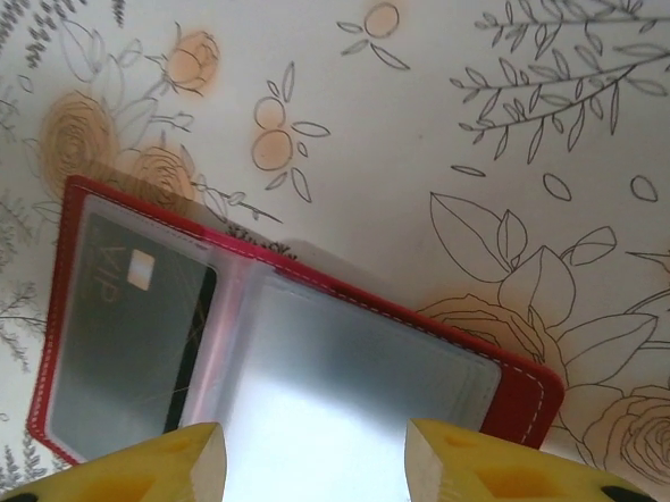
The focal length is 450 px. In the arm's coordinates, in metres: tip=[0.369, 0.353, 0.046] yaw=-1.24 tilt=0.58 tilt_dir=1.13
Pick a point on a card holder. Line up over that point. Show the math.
Card holder: at (522, 398)
Spot straight below the gripper: (356, 402)
Offset right in the picture ≈ 0.039 m
Offset up in the picture ≈ 0.006 m
Picture right, in the arm's axes = (cos(yaw), sin(yaw)) = (cos(-1.24), sin(-1.24)) = (0.325, -0.946)
Picture up, in the arm's axes = (-sin(yaw), cos(yaw)) = (0.946, 0.325)
Move = offset right * picture right + offset up * picture up = 0.039 * (0.325, -0.946) + 0.006 * (0.946, 0.325) = (0.018, -0.035) m
Target = tip + move = (0.369, 0.353) + (0.018, -0.035) = (0.387, 0.318) m
Length of the move = sqrt(0.018^2 + (-0.035)^2) = 0.039 m
Lined up before moving (within 0.02 m)? 0.039 >= 0.02, so no
